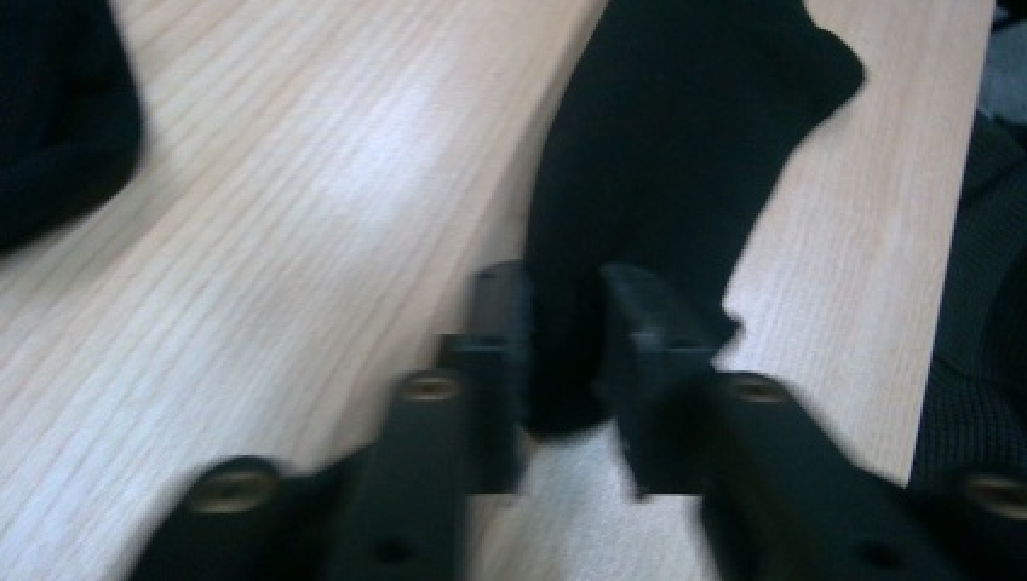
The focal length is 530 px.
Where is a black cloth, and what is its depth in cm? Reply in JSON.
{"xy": [710, 78], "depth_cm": 17.2}
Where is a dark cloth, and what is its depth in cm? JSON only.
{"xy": [972, 439], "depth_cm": 17.6}
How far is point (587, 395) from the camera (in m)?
0.110
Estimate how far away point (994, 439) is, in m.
0.177
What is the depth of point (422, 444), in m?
0.062
